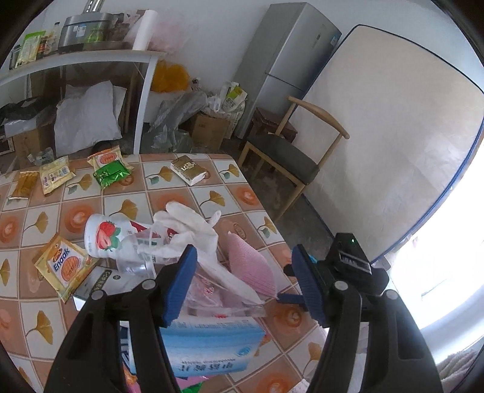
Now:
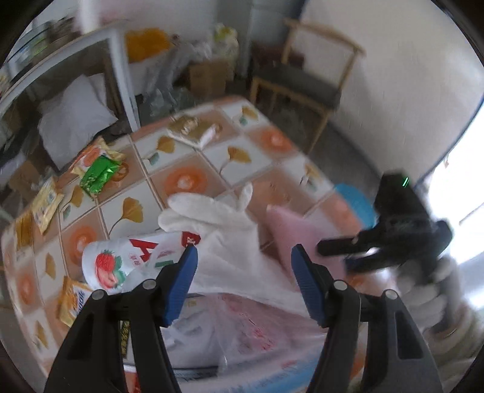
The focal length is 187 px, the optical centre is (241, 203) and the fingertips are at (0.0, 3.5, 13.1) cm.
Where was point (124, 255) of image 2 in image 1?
[123, 228]
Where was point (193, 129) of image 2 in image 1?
[189, 169]
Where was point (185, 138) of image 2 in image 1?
[182, 174]
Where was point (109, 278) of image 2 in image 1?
[105, 241]
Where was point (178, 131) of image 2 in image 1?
[178, 167]
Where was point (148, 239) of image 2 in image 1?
[143, 224]
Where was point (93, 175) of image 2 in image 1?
[108, 172]
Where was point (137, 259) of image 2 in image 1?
[132, 234]
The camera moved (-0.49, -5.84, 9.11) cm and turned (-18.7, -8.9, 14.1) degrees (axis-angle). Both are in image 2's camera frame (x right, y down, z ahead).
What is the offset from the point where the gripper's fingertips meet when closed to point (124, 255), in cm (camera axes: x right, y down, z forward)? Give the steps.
In image 1: (123, 228)
Lens distortion: significant, but it mostly cancels in the depth
Without the rotation = (123, 228) rotated by (18.7, 8.9, -14.1) degrees = (163, 190)
Shift in y = 190 - 255 = -65 px
Pixels from centre = 190 - 203 = -13 px
Depth = (focal length * move down - pixels from centre * move ahead) / shift = (187 * (-5.84) - (-13) * 9.11) / (-65) = (-1092.08 - (-118.43)) / (-65) = -973.65 / (-65) = 15.0 cm
Right of the camera ≈ -11.3 cm
Down from the camera ≈ 5.1 cm
From the fingertips = (right, down, depth) - fingertips = (-11.3, 5.1, 15.0) - (0.0, 3.5, 13.1) = (-11.3, 1.6, 1.9) cm
If I closed now, would that point be between the fingertips? no
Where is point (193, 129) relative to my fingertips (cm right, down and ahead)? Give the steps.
In image 1: (189, 169)
Lens distortion: too large to triangulate
Estimated depth ≈ 30.6 cm
Right of the camera ≈ -8.6 cm
Down from the camera ≈ -13.2 cm
From the fingertips = (right, down, depth) - fingertips = (-8.6, -13.2, 30.6) - (0.0, 3.5, 13.1) = (-8.6, -16.7, 17.5) cm
If I closed now, would that point be between the fingertips? no
